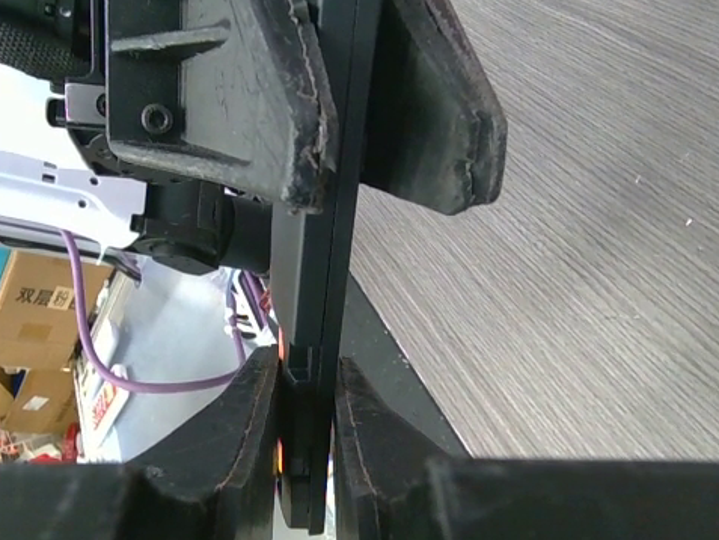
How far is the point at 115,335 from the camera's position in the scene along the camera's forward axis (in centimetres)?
84.8

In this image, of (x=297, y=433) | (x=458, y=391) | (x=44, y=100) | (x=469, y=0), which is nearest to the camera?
(x=297, y=433)

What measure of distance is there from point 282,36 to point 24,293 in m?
0.931

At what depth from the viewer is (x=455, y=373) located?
37.1cm

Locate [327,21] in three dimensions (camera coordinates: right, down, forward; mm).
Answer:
(-4, -32, 78)

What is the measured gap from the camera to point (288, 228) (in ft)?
0.349

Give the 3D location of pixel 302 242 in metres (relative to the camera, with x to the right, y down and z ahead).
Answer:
(-0.009, -0.005, 0.096)

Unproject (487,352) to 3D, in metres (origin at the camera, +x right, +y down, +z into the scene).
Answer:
(0.076, 0.049, 0.356)

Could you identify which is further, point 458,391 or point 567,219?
point 458,391

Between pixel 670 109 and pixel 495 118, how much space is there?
265 millimetres

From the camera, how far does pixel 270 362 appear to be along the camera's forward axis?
0.126 meters

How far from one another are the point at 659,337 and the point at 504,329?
86 millimetres

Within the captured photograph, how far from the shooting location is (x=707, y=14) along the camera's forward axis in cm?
29.5

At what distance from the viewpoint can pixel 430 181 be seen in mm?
86

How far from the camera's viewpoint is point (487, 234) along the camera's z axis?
0.371 meters

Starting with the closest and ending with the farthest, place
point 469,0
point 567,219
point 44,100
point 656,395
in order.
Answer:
point 44,100 < point 656,395 < point 567,219 < point 469,0

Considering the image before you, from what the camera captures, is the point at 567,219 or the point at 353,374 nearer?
the point at 353,374

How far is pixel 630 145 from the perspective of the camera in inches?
12.27

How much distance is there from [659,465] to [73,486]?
34 mm

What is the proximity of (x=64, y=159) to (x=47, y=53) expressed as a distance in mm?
103

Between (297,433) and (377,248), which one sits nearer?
(297,433)

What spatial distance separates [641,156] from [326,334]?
258mm

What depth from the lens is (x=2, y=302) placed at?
852 mm
